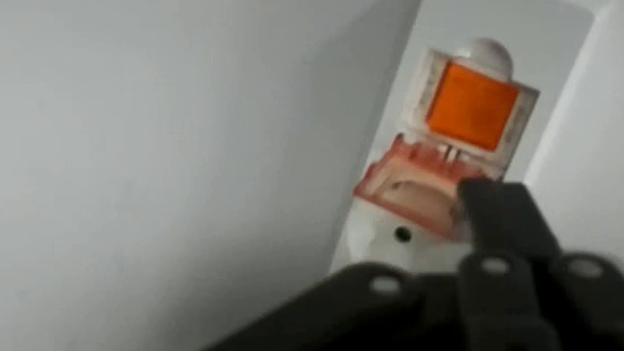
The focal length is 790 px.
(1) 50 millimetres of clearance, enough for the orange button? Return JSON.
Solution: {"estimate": true}
